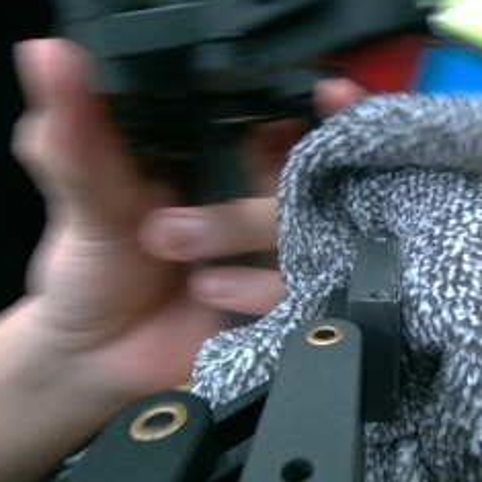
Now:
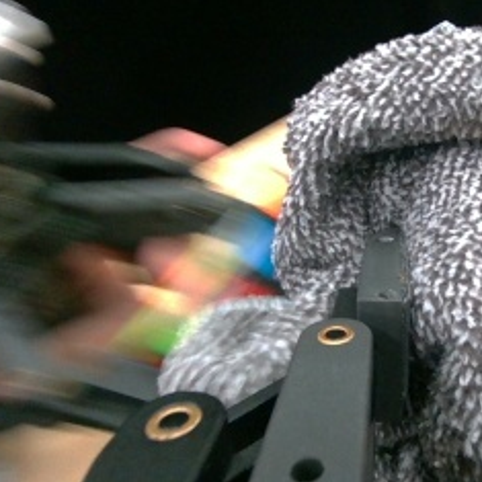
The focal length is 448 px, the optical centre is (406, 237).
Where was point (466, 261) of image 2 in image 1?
moved
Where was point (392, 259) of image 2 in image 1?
moved
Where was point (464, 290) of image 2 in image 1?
moved
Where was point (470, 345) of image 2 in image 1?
moved
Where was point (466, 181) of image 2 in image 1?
moved
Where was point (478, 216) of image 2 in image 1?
moved
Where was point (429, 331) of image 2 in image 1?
moved
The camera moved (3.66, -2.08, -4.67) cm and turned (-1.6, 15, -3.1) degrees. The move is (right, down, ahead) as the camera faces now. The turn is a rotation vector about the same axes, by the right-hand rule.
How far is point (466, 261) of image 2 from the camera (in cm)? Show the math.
In image 1: it moved, so can't triangulate
Depth by eye ≈ 7.8 cm
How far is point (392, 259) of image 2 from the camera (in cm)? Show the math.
In image 1: it moved, so can't triangulate
Depth by eye ≈ 8.4 cm
